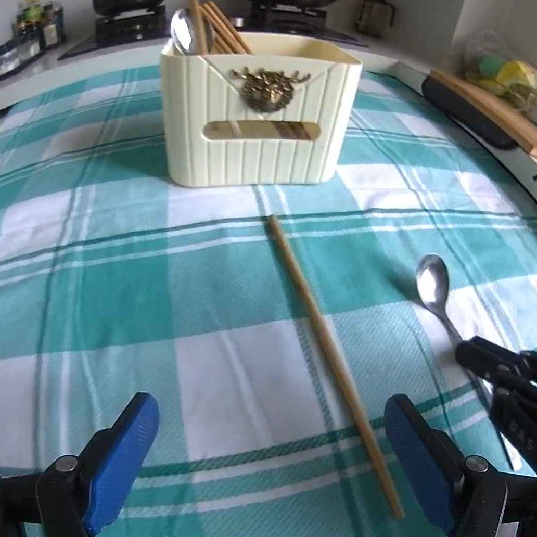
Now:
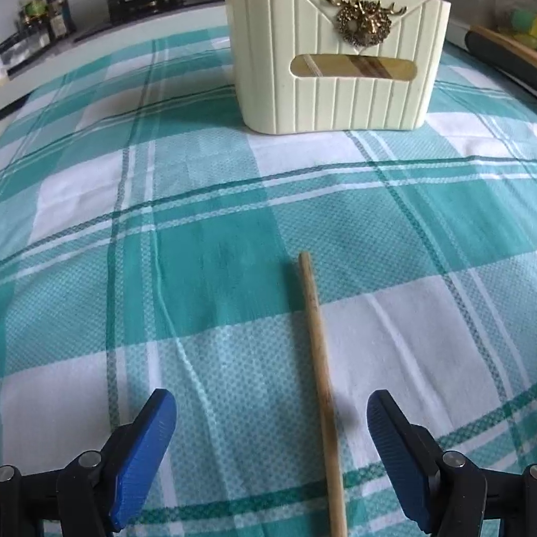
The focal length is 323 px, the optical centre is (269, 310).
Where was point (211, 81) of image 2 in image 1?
[157, 125]
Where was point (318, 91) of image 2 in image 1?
[227, 152]
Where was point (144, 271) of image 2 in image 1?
[69, 298]
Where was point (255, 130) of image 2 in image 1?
[176, 182]
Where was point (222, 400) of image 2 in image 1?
[105, 398]
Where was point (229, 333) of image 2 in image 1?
[118, 351]
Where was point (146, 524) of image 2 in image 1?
hidden
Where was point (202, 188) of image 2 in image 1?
[122, 233]
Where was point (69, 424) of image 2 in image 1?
[7, 405]
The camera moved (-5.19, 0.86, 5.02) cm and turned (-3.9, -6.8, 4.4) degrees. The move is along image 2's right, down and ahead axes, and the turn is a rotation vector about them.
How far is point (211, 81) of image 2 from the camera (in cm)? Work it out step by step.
In image 1: (157, 125)
Lens distortion: too large to triangulate
Estimated depth ≈ 28.6 cm
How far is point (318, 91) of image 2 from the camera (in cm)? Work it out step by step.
In image 1: (227, 152)
Lens distortion: too large to triangulate
Estimated depth ≈ 18.9 cm
